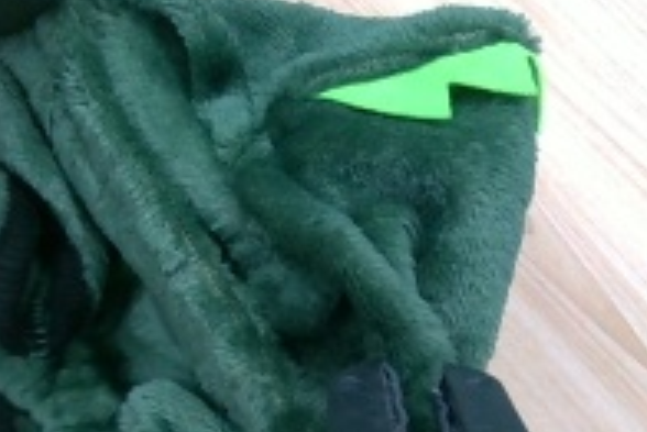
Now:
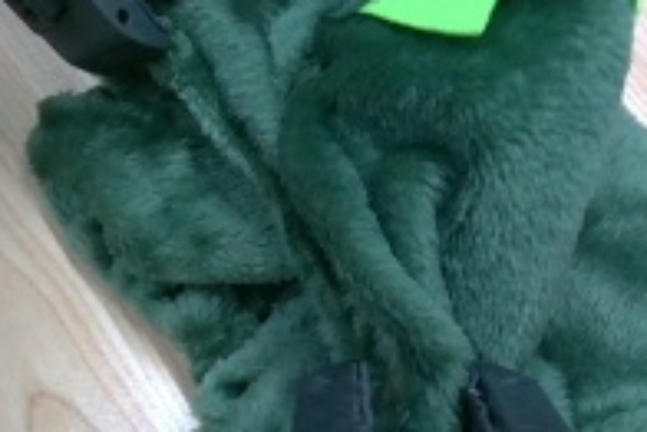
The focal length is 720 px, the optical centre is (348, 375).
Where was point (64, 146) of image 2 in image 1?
out of view
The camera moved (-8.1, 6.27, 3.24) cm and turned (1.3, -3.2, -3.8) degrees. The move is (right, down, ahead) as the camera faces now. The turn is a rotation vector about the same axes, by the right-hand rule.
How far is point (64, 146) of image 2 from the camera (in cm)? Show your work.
In image 1: out of view, so can't triangulate
Depth ≈ 16.3 cm
